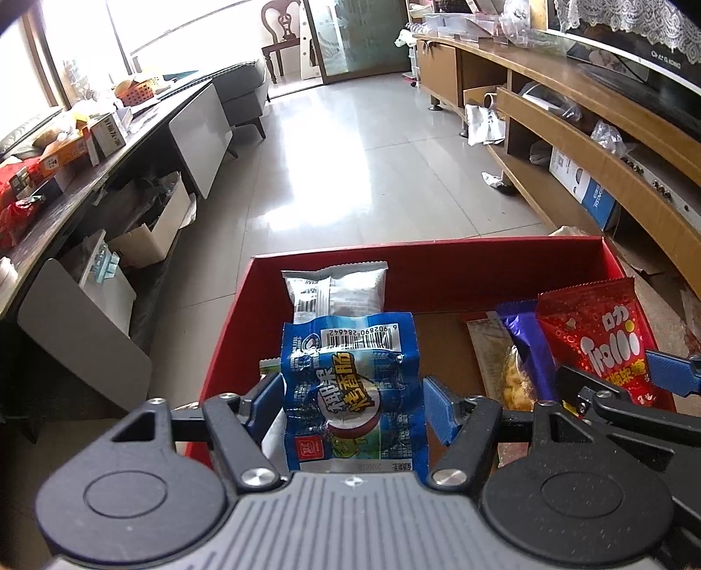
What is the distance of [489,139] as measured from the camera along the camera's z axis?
2.385ft

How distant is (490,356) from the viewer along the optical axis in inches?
8.29

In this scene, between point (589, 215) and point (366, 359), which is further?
point (589, 215)

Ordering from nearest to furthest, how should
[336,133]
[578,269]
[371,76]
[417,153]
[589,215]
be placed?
[578,269] → [589,215] → [417,153] → [336,133] → [371,76]

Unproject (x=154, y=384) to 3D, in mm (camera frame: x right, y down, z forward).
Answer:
(-415, 167, 577)

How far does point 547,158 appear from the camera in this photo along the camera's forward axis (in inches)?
23.60

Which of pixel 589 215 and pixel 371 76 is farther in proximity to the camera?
pixel 371 76

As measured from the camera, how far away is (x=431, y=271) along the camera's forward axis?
0.225 meters

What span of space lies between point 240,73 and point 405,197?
963 millimetres

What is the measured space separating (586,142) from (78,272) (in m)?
0.841

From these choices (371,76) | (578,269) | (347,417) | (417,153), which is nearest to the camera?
(347,417)

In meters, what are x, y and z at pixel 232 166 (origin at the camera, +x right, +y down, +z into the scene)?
(-0.493, -0.566, 1.190)

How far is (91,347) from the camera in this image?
1.110ft

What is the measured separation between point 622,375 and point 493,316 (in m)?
0.120

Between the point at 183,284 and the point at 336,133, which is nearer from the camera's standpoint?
the point at 183,284

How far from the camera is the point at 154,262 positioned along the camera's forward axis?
2.033 ft

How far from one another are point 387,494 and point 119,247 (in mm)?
736

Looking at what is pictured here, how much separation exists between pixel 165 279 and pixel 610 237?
0.881m

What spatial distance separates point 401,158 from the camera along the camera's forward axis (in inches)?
38.70

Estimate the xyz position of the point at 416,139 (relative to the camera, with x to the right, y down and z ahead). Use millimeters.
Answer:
(234, -607, 1073)

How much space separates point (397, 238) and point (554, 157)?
0.422 m

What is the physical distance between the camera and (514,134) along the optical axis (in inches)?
24.88

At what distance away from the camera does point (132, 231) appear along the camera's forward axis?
1.808 ft
